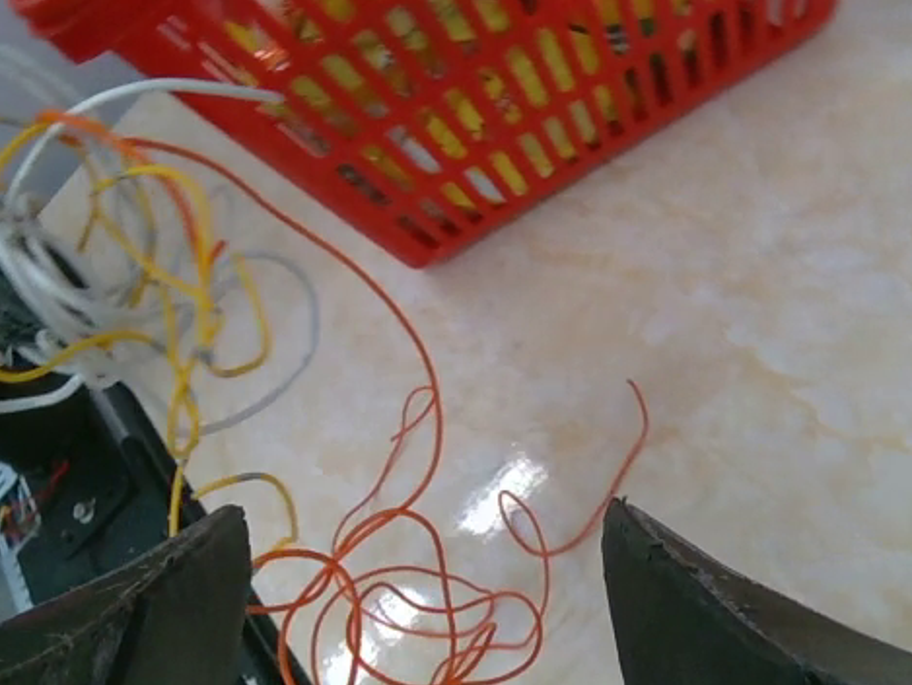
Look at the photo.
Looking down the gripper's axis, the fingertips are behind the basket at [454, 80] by 9.5 inches.
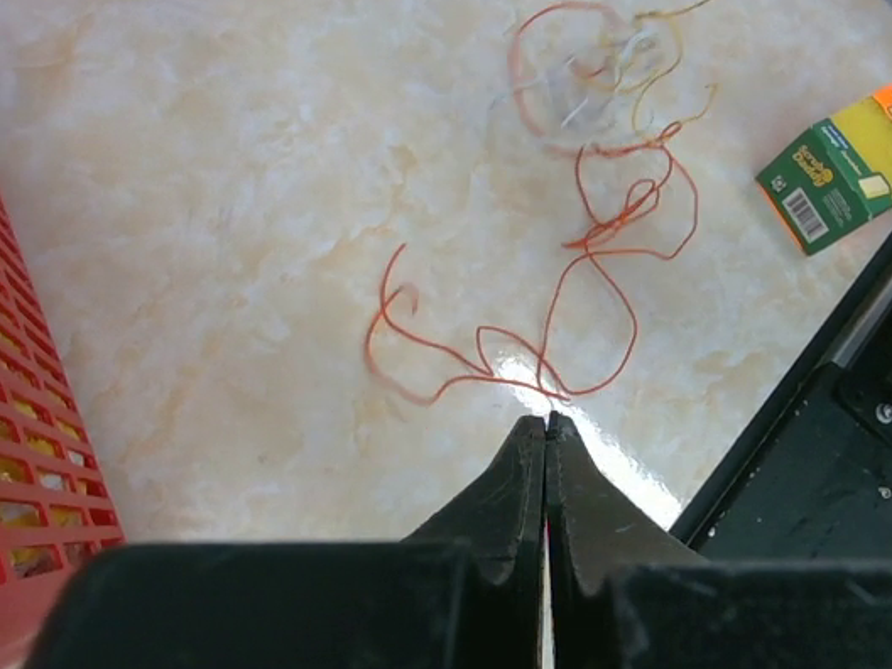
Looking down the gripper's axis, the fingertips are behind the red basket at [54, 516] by 0.9 inches.
